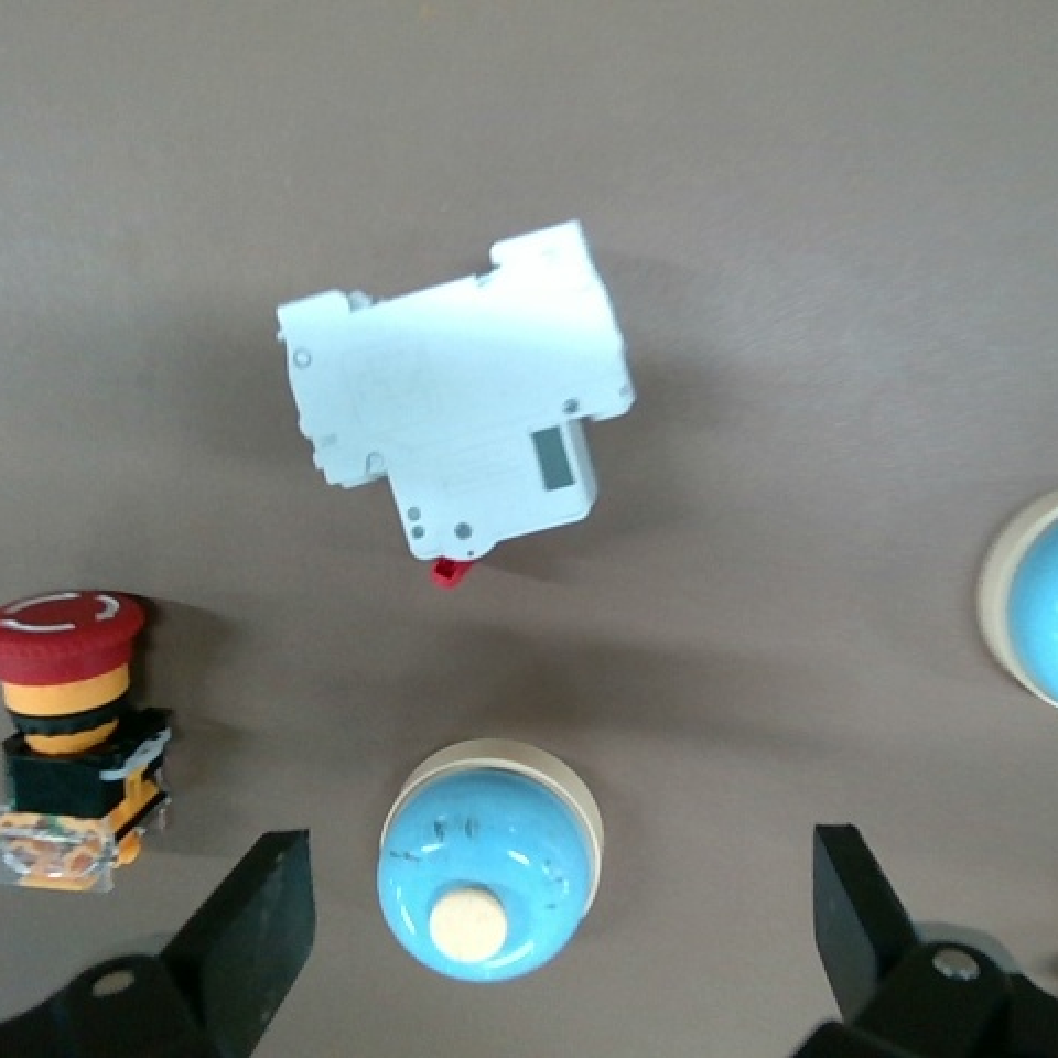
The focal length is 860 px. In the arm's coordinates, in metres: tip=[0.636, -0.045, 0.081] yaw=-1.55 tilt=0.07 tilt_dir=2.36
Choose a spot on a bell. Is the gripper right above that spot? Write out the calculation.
Bell: at (486, 858)
Spot straight below the gripper: (592, 692)
Offset right in the picture ≈ -0.026 m
Offset up in the picture ≈ -0.031 m
Picture right, in the arm's axes = (cos(yaw), sin(yaw)) = (cos(-1.55), sin(-1.55)) = (0.021, -1.000)
Picture up, in the arm's axes = (-sin(yaw), cos(yaw)) = (1.000, 0.021)
Move = offset right * picture right + offset up * picture up = -0.026 * (0.021, -1.000) + (-0.031) * (1.000, 0.021) = (-0.032, 0.025) m
New position = tip + move = (0.636, -0.045) + (-0.032, 0.025) = (0.604, -0.020) m
Length of the move = sqrt((-0.032)^2 + 0.025^2) = 0.041 m
Lined up (within 0.02 m)? 0.041 >= 0.02, so no
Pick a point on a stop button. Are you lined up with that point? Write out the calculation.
Stop button: at (62, 750)
Spot straight below the gripper: (592, 692)
Offset right in the picture ≈ -0.140 m
Offset up in the picture ≈ -0.007 m
Picture right, in the arm's axes = (cos(yaw), sin(yaw)) = (cos(-1.55), sin(-1.55)) = (0.021, -1.000)
Picture up, in the arm's axes = (-sin(yaw), cos(yaw)) = (1.000, 0.021)
Move = offset right * picture right + offset up * picture up = -0.140 * (0.021, -1.000) + (-0.007) * (1.000, 0.021) = (-0.010, 0.140) m
New position = tip + move = (0.636, -0.045) + (-0.010, 0.140) = (0.626, 0.095) m
Length of the move = sqrt((-0.010)^2 + 0.140^2) = 0.140 m
Lined up (within 0.02 m)? 0.140 >= 0.02, so no
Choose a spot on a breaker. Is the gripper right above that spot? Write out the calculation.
Breaker: at (459, 408)
Spot straight below the gripper: (592, 692)
Offset right in the picture ≈ -0.027 m
Offset up in the picture ≈ 0.083 m
Picture right, in the arm's axes = (cos(yaw), sin(yaw)) = (cos(-1.55), sin(-1.55)) = (0.021, -1.000)
Picture up, in the arm's axes = (-sin(yaw), cos(yaw)) = (1.000, 0.021)
Move = offset right * picture right + offset up * picture up = -0.027 * (0.021, -1.000) + 0.083 * (1.000, 0.021) = (0.082, 0.029) m
New position = tip + move = (0.636, -0.045) + (0.082, 0.029) = (0.718, -0.016) m
Length of the move = sqrt(0.082^2 + 0.029^2) = 0.087 m
Lined up (within 0.02 m)? 0.087 >= 0.02, so no
